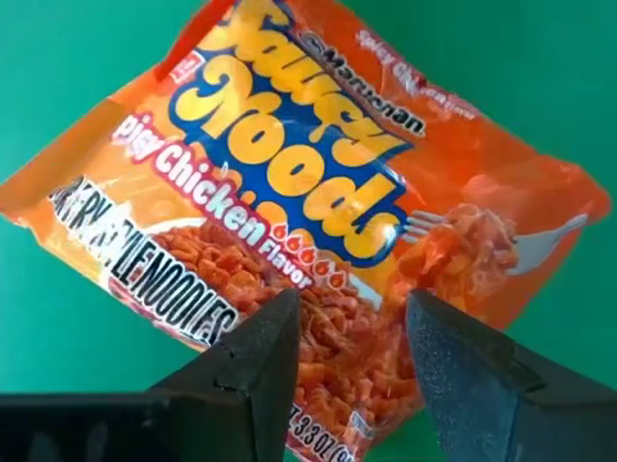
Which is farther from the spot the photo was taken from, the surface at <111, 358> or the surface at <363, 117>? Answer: Comparing the surface at <111, 358> with the surface at <363, 117>, the object at greater depth is the surface at <111, 358>.
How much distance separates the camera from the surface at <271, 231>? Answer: In camera coordinates, the surface at <271, 231> has a depth of 11 cm.
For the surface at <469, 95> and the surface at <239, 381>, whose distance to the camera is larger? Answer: In terms of distance to the camera, between the surface at <469, 95> and the surface at <239, 381> the larger belongs to the surface at <469, 95>.
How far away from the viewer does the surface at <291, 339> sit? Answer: Relative to the camera, the surface at <291, 339> sits at a depth of 9 cm.
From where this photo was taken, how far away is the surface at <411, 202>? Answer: From the lens, the surface at <411, 202> is about 10 cm away.
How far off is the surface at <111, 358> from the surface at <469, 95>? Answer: The surface at <469, 95> and the surface at <111, 358> sit about 16 cm from each other.
